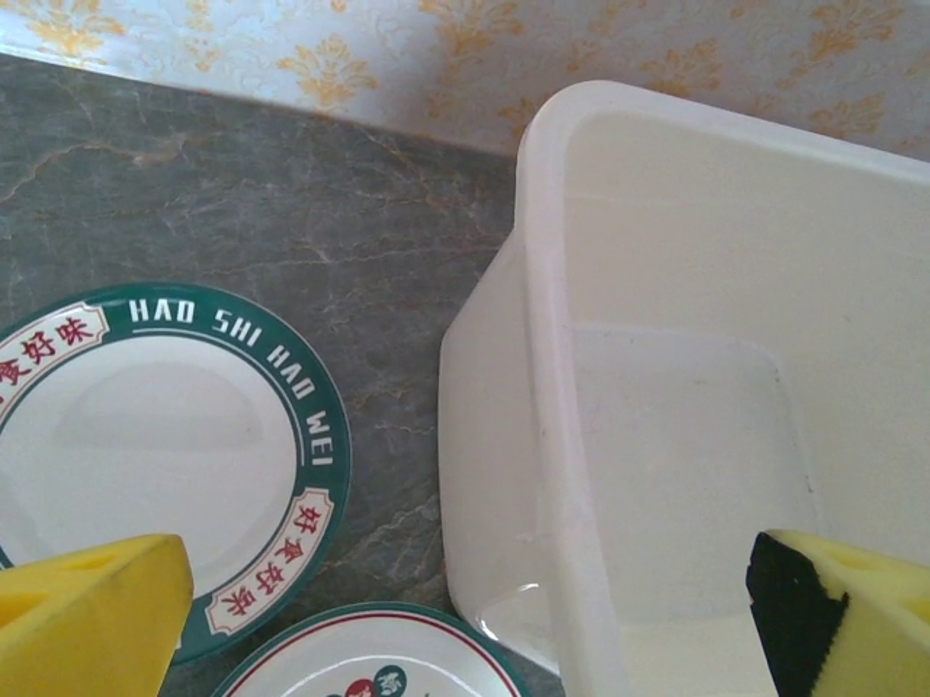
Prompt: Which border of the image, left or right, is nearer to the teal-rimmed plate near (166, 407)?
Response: left

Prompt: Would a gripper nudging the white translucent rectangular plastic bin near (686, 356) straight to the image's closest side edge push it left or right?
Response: right

